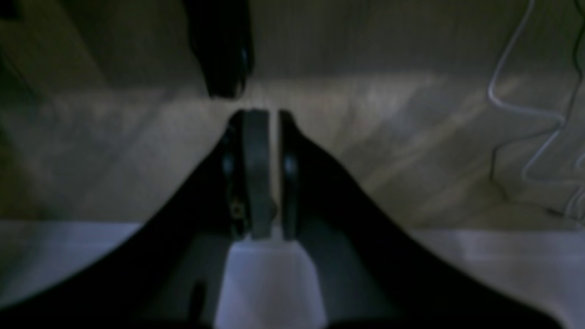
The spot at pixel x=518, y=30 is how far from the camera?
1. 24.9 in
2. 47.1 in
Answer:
1
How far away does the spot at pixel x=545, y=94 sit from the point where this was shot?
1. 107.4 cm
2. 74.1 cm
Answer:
2
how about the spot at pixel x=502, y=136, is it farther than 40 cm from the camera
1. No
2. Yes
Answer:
2
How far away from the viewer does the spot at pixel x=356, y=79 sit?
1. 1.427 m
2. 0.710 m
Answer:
2
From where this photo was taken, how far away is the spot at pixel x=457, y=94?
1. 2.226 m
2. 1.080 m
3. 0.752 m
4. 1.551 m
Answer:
3
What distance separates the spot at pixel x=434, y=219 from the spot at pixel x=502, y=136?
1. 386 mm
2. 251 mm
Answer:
1
